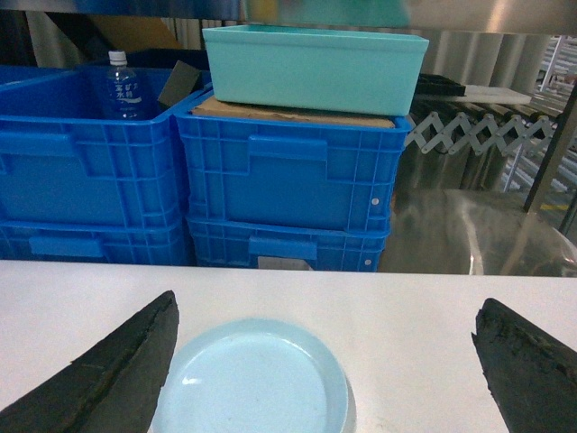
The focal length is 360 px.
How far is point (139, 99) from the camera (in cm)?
74.7
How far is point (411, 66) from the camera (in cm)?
47.7
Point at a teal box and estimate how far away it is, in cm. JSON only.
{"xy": [283, 67], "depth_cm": 50.6}
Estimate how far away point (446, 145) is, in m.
1.37
